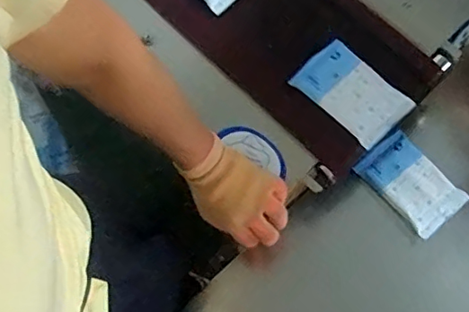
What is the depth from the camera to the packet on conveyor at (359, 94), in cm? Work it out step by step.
Opposite edges: (311, 58), (392, 128)
Actual span parallel to the image plane ≈ 13.3 cm
Span in pixels = √((392 − 311)² + (128 − 58)²) = 107 px
Focal length ≈ 540 px
Depth = focal length × actual span ÷ span in pixels = 540 × 13.3 ÷ 107 = 67.1 cm
